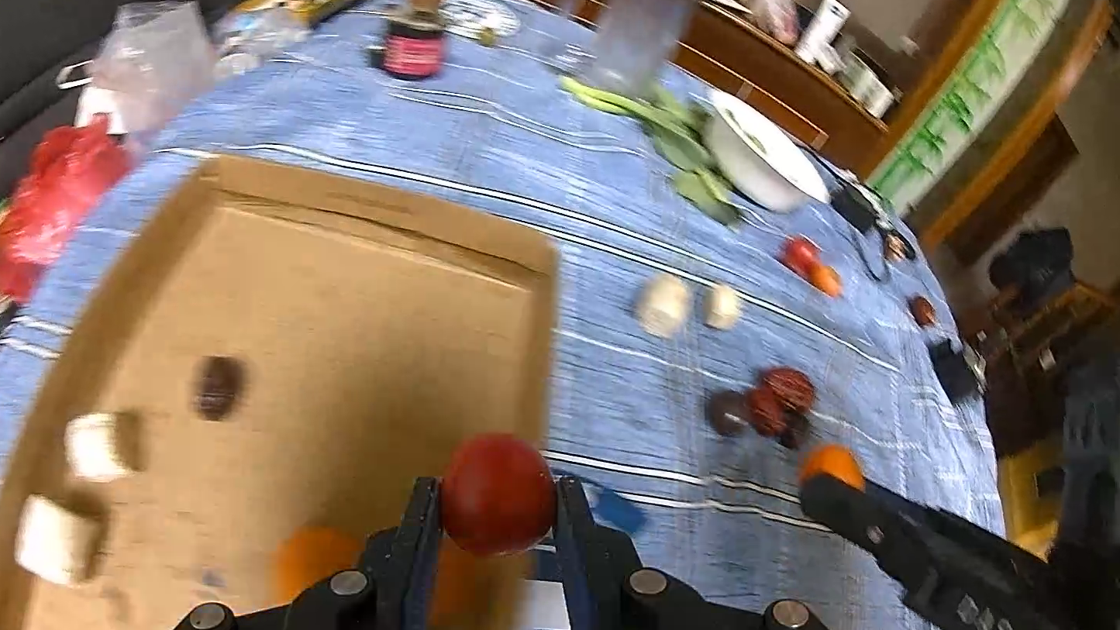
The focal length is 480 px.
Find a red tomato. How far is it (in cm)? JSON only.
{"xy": [497, 489], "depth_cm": 10.9}
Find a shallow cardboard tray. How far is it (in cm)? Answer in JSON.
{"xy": [390, 321], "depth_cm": 22.9}
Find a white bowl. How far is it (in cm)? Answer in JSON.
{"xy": [756, 153], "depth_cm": 33.0}
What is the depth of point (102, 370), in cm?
16.7
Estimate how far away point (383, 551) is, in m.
0.085
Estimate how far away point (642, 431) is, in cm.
23.8
